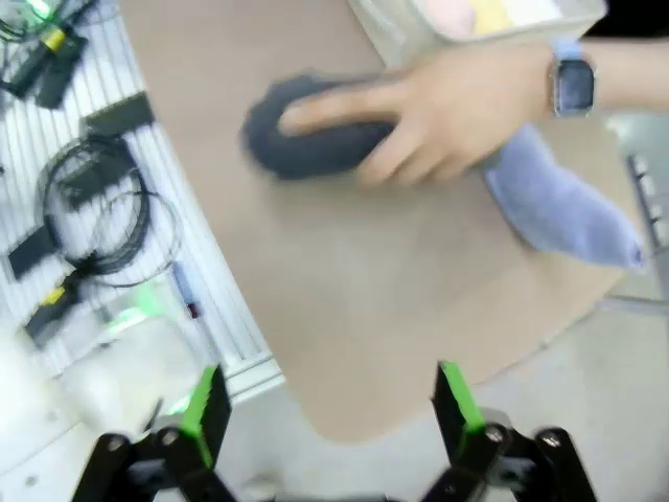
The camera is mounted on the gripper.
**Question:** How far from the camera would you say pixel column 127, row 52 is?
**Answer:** 533 mm

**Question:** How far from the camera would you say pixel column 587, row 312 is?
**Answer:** 1435 mm

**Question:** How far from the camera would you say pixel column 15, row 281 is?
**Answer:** 512 mm

